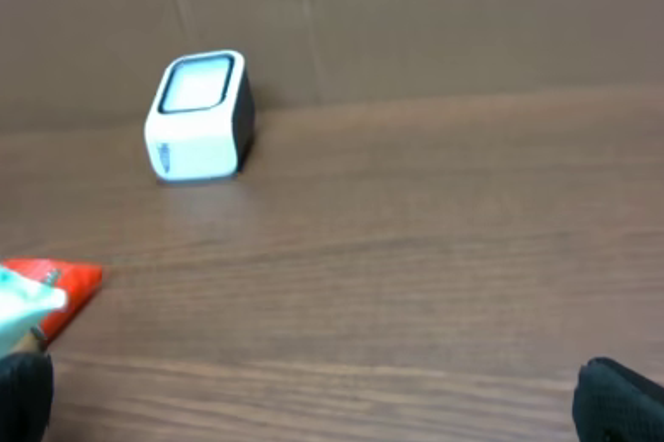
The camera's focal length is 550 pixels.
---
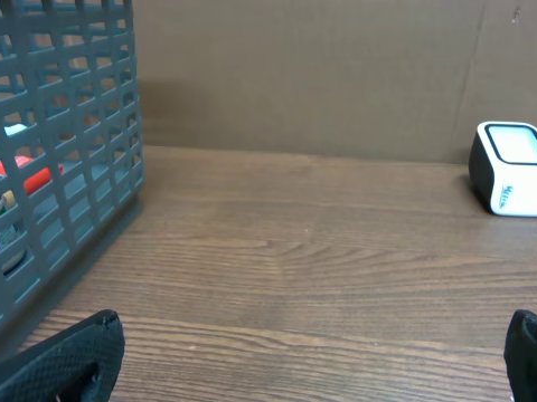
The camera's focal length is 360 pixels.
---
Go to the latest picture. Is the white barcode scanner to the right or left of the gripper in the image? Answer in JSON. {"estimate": "right"}
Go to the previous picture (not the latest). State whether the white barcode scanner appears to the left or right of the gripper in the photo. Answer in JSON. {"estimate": "left"}
